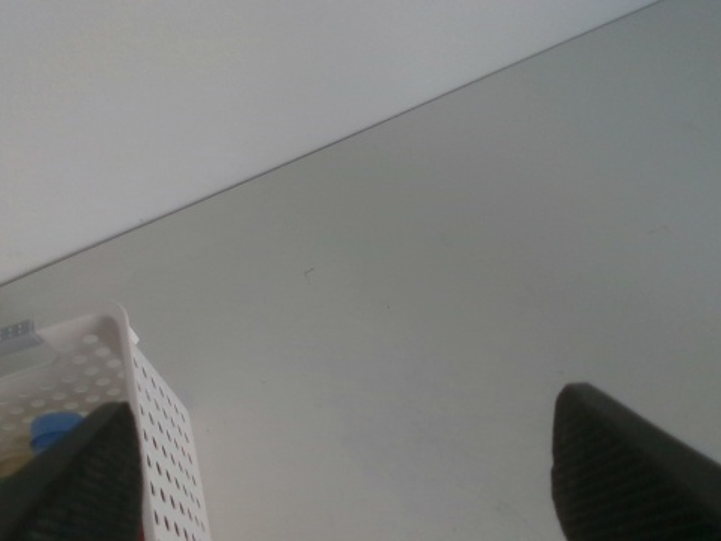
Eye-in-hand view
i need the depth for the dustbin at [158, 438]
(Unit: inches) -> It's about 14.8 in away.
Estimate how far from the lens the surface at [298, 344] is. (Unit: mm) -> Roughly 517 mm.
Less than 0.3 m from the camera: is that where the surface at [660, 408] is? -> No
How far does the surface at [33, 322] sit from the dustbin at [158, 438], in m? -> My estimate is 0.096 m.
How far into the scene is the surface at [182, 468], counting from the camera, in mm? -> It's roughly 419 mm from the lens.
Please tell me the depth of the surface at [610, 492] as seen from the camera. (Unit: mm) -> 100 mm.
